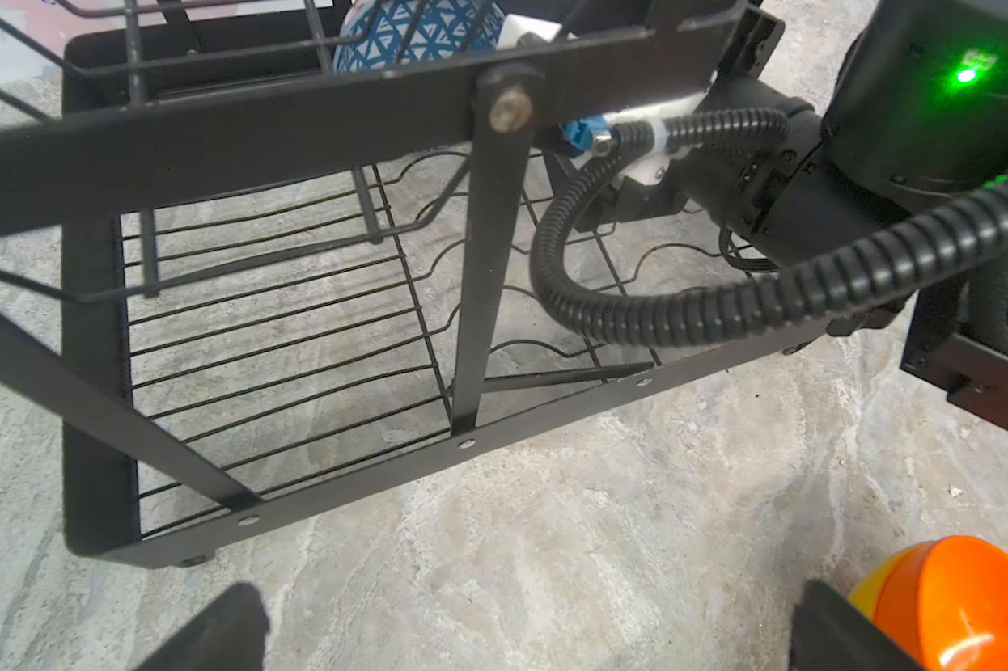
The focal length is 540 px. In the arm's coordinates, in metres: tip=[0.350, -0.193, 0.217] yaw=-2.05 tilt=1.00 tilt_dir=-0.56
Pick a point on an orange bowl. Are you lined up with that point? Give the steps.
Orange bowl: pixel (965, 607)
Spot straight below the gripper: (472, 632)
Offset right in the picture ≈ 0.236 m
Offset up in the picture ≈ 0.008 m
Picture right, in the arm's axes = (cos(yaw), sin(yaw)) = (cos(-2.05), sin(-2.05)) = (-0.461, -0.887)
Picture up, in the arm's axes = (-sin(yaw), cos(yaw)) = (0.887, -0.461)
Move = offset right · picture right + offset up · picture up = 0.236 · (-0.461, -0.887) + 0.008 · (0.887, -0.461) = (-0.102, -0.213) m
New position = tip + move = (0.350, -0.193) + (-0.102, -0.213) = (0.248, -0.406) m
Distance to move = √((-0.102)² + (-0.213)²) = 0.236 m
Lined up (within 0.02 m)? 0.236 ≥ 0.02, so no
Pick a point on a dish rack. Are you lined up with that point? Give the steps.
Dish rack: pixel (312, 341)
Spot straight below the gripper: (472, 632)
Offset right in the picture ≈ -0.102 m
Offset up in the picture ≈ 0.140 m
Picture right, in the arm's axes = (cos(yaw), sin(yaw)) = (cos(-2.05), sin(-2.05)) = (-0.461, -0.887)
Picture up, in the arm's axes = (-sin(yaw), cos(yaw)) = (0.887, -0.461)
Move = offset right · picture right + offset up · picture up = -0.102 · (-0.461, -0.887) + 0.140 · (0.887, -0.461) = (0.171, 0.026) m
New position = tip + move = (0.350, -0.193) + (0.171, 0.026) = (0.521, -0.167) m
Distance to move = √(0.171² + 0.026²) = 0.173 m
Lined up (within 0.02 m)? 0.173 ≥ 0.02, so no
